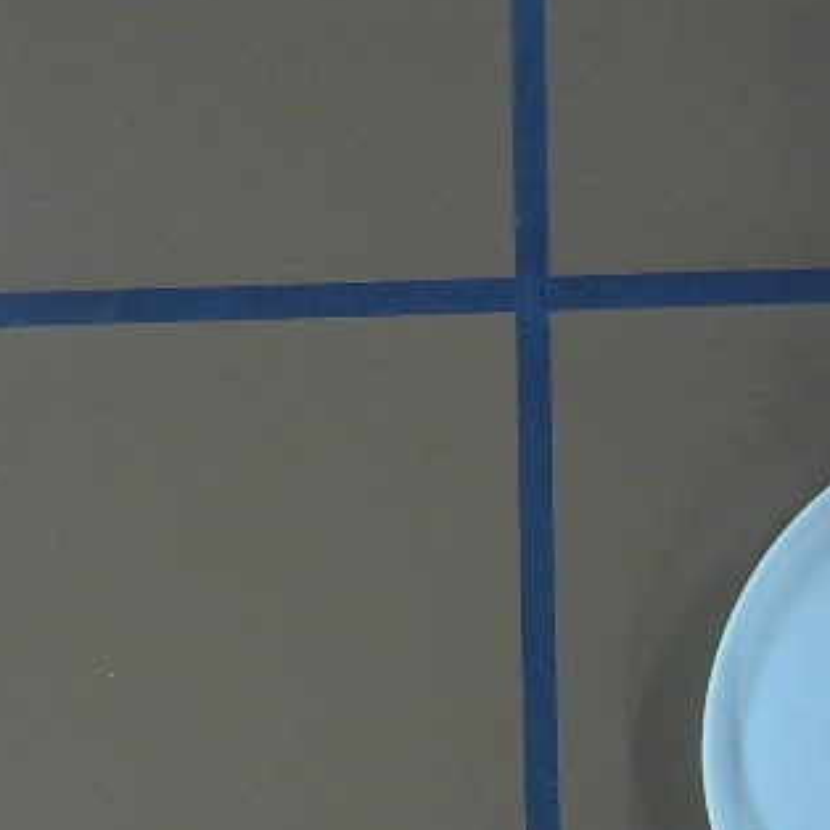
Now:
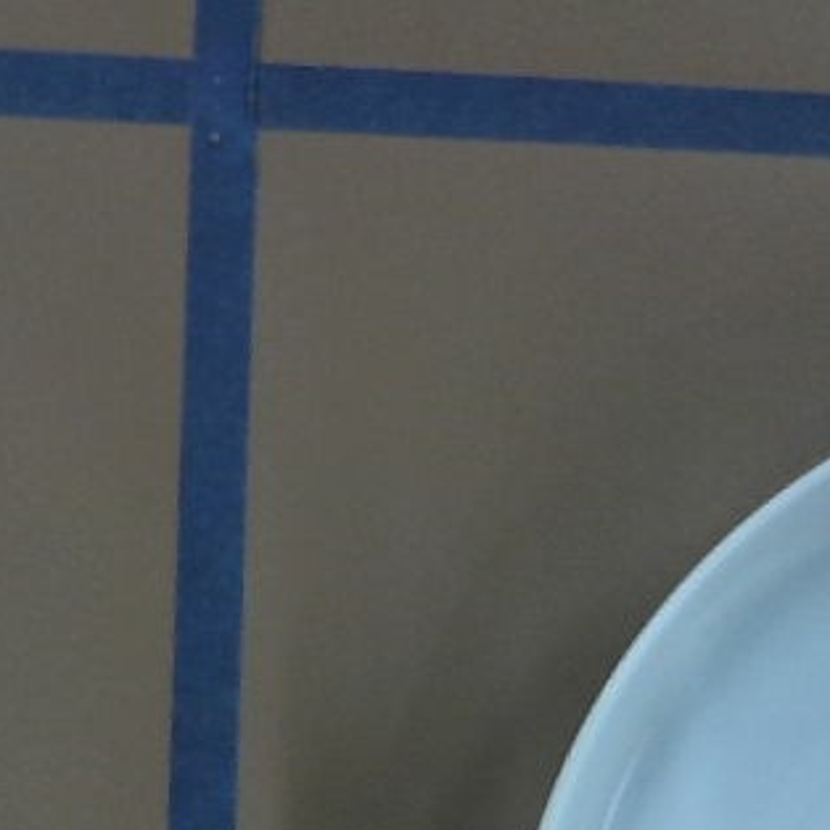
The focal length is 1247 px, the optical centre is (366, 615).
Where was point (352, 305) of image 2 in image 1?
[603, 398]
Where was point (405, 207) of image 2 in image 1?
[628, 345]
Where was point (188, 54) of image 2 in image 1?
[512, 274]
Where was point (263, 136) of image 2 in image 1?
[552, 315]
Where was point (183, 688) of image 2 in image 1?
[526, 599]
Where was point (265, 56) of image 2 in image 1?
[551, 273]
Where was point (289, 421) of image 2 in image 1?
[573, 460]
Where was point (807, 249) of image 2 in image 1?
out of view
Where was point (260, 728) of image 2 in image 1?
[566, 617]
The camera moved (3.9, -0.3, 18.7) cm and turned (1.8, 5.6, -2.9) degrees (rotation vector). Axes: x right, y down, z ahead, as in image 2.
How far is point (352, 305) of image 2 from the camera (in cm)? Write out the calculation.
In image 1: (603, 398)
Lens distortion: small
With the camera's turn undone = (603, 398) rotated by (-1.8, -5.6, 2.9) degrees = (487, 450)
Disparity in y = 450 - 305 = 145 px
Pixels from centre = 450 - 615 = -165 px
Depth = (focal length * move down - pixels from centre * move ahead) / disparity = (1247 * (-0.3) - (-165) * 18.7) / 145 = (-374.1 - (-3085.5)) / 145 = 2711.4 / 145 = 18.7 cm
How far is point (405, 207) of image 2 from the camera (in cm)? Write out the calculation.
In image 1: (628, 345)
Lens distortion: small
With the camera's turn undone = (628, 345) rotated by (-1.8, -5.6, 2.9) degrees = (514, 400)
Disparity in y = 400 - 207 = 193 px
Pixels from centre = 400 - 615 = -215 px
Depth = (focal length * move down - pixels from centre * move ahead) / disparity = (1247 * (-0.3) - (-215) * 18.7) / 193 = (-374.1 - (-4020.5)) / 193 = 3646.4 / 193 = 18.9 cm
